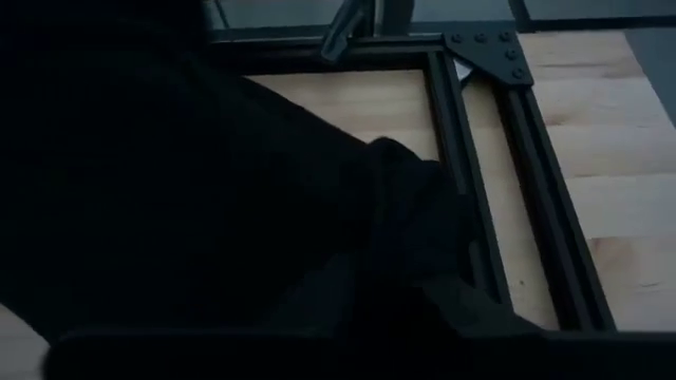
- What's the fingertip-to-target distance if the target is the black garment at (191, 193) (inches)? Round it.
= 5
